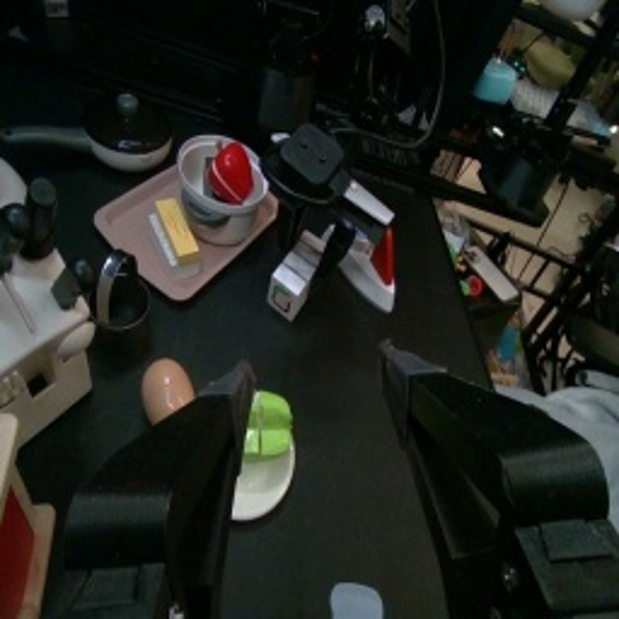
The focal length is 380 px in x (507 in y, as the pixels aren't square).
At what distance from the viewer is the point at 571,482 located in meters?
0.072

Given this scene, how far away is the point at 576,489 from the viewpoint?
0.235 ft

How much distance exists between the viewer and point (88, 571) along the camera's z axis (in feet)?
0.225

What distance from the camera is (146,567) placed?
0.226ft

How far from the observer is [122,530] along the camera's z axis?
6.9 centimetres

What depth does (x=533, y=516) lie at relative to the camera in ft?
0.234

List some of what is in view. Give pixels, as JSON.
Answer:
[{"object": "green toy", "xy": [267, 426]}, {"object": "white saucer", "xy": [259, 484]}]

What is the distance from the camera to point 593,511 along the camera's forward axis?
0.072m

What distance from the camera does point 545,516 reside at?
0.071 meters
